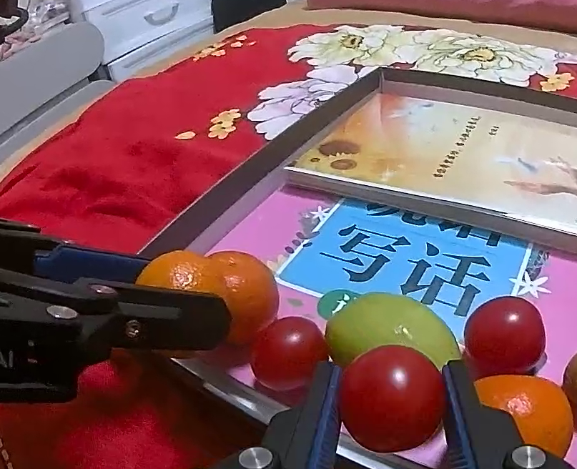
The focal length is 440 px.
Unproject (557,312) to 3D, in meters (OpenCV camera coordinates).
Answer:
(0.118, 0.035, 0.166)

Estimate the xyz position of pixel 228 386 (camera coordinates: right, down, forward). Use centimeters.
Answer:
(-2.4, 5.5, 15.6)

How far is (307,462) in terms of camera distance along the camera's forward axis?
78 mm

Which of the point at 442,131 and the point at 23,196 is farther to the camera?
the point at 23,196

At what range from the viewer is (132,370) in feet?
0.651

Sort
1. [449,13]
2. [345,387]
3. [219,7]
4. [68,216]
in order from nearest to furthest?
[345,387], [68,216], [449,13], [219,7]

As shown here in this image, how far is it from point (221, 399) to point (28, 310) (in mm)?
82

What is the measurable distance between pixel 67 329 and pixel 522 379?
4.77 inches

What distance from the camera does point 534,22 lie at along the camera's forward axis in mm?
535

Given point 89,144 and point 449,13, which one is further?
point 449,13

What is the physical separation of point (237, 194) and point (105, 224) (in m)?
0.129

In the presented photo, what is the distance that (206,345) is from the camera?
13.8cm

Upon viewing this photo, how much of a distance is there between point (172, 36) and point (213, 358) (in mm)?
1465

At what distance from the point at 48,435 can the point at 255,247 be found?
15.2cm

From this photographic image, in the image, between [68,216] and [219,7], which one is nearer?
[68,216]

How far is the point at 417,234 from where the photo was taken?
8.85 inches

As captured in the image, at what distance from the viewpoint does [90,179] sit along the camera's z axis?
36.2 centimetres

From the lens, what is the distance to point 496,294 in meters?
0.182

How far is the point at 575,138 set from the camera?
0.854 feet

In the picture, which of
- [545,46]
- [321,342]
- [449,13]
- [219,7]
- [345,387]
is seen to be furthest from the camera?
[219,7]

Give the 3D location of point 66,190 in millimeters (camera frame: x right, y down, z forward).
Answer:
(-208, -42, 369)

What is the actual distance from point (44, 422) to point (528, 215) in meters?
0.271

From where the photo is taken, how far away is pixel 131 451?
167mm
